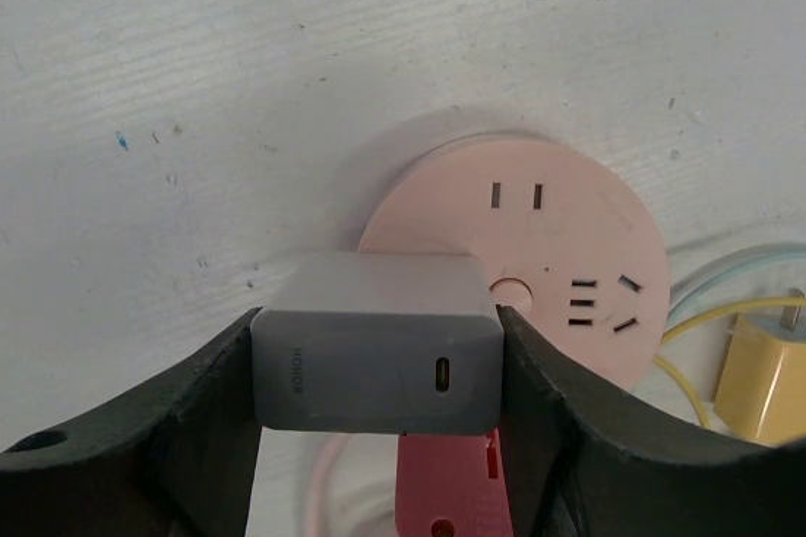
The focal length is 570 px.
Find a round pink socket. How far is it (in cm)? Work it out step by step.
Position in the image: (563, 237)
Opposite edges: (410, 170), (668, 305)
Span in pixels = sqrt((668 - 410)**2 + (305 - 170)**2) = 291 px
Physical span ~ 9.1 cm
Distance from the camera = focal length * physical span / span in pixels = 570 * 9.1 / 291 = 17.8 cm
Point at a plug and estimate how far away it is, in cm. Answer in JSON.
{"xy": [792, 372], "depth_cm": 20.3}
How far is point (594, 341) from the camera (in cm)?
17.9
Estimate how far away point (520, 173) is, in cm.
17.2
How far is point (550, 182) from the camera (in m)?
0.172
